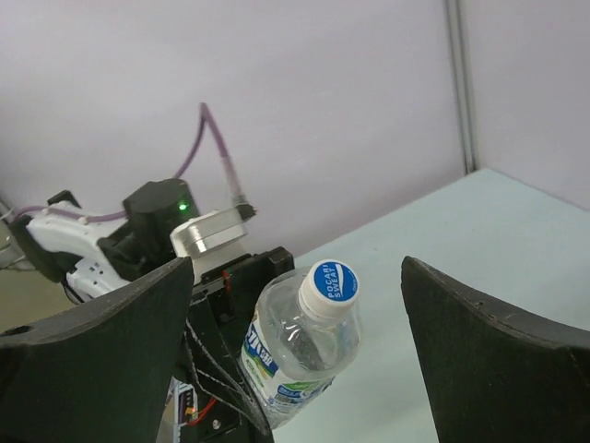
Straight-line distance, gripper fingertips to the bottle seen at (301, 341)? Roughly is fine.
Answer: About 9 centimetres
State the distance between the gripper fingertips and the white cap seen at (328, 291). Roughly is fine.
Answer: About 5 centimetres
